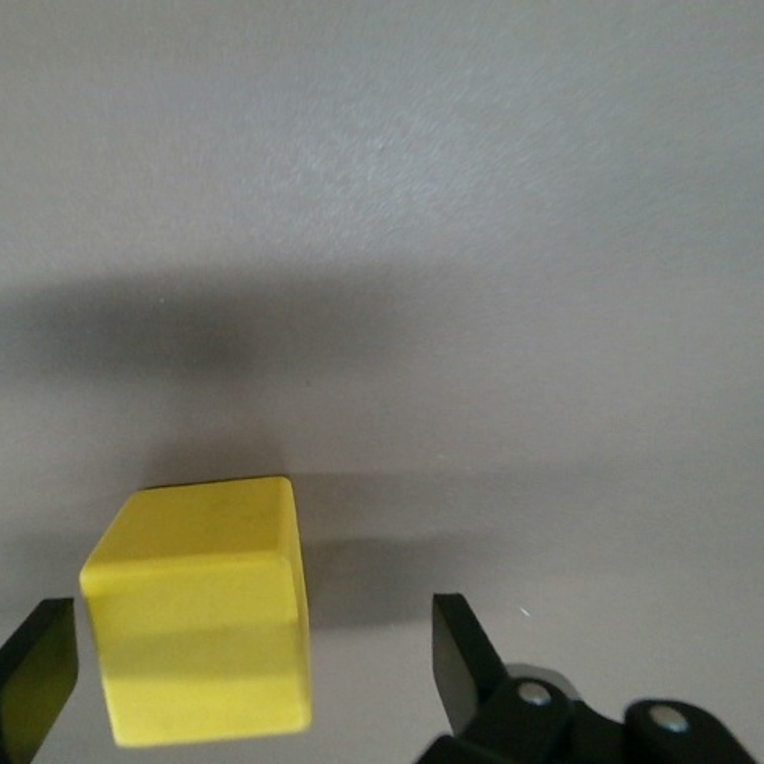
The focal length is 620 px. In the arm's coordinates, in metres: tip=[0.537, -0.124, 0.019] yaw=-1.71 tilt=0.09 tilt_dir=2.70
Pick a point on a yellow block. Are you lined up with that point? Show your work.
Yellow block: at (206, 631)
Where the gripper would land: (254, 608)
Offset right in the image ≈ -0.011 m
Offset up in the image ≈ 0.005 m, after correcting for the viewing angle (in raw pixels, the point is below the landing spot)
Image right, in the arm's axes = (cos(yaw), sin(yaw)) = (cos(-1.71), sin(-1.71)) = (-0.139, -0.990)
Image up, in the arm's axes = (-sin(yaw), cos(yaw)) = (0.990, -0.139)
Move = offset right × image right + offset up × image up = -0.011 × (-0.139, -0.990) + 0.005 × (0.990, -0.139) = (0.006, 0.010) m
Target = tip + move = (0.537, -0.124) + (0.006, 0.010) = (0.543, -0.114) m
Length of the move = √(0.006² + 0.010²) = 0.012 m
Lined up (within 0.02 m)? 0.012 < 0.02, so yes
